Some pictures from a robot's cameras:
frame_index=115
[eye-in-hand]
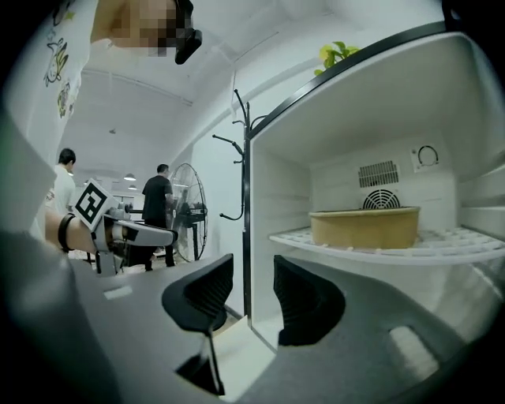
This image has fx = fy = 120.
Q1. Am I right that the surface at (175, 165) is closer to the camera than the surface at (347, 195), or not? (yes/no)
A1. no

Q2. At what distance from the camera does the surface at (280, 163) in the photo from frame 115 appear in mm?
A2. 260

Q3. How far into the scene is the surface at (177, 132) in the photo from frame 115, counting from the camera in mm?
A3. 2427

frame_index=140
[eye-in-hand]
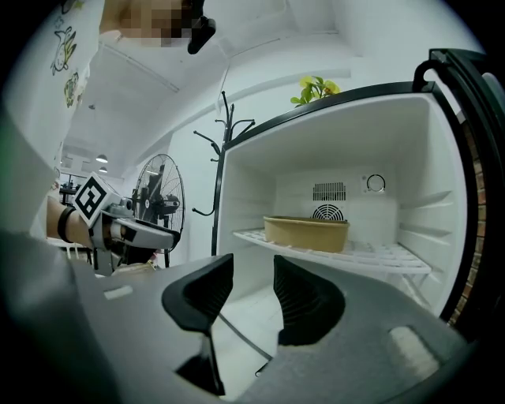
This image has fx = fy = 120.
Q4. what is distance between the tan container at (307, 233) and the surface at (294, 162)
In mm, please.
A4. 179

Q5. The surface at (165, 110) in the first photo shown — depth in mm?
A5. 2171

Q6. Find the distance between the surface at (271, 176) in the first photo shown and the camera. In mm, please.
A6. 246

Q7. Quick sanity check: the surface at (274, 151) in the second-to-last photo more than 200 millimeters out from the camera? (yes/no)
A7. yes

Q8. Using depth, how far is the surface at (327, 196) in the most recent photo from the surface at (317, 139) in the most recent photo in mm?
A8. 171

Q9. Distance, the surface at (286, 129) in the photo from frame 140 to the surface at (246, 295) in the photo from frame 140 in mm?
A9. 426

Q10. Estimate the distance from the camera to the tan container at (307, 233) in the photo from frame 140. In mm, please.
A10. 183

